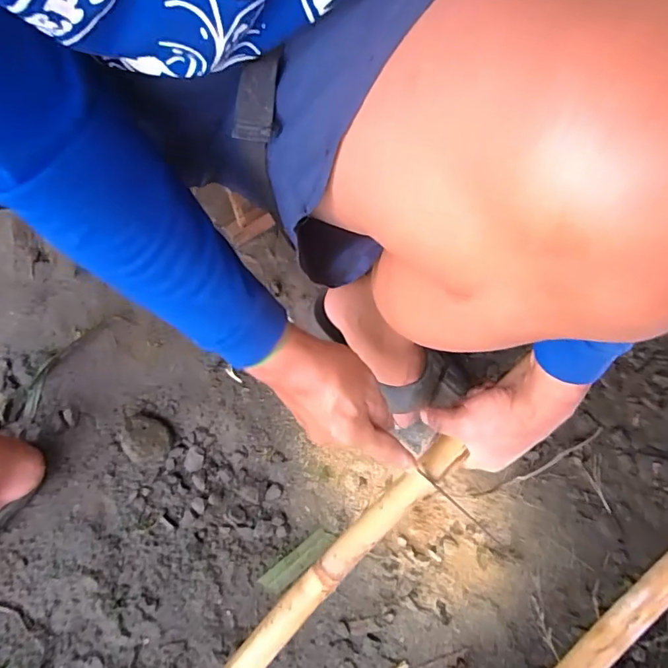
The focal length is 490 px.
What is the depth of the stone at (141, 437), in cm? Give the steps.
Edges: (117, 439), (172, 439)
True span ≈ 6.8 cm
Apparent span = 172 − 117 = 55 px
Distance from the camera = focal length × true span / apparent span = 490 × 6.8 / 55 = 60.6 cm
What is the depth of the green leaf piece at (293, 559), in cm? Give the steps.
Edges: (264, 591), (329, 532)
True span ≈ 10.4 cm
Apparent span = √((329 − 264)² + (591 − 532)²) = 88 px
Distance from the camera = focal length × true span / apparent span = 490 × 10.4 / 88 = 57.9 cm
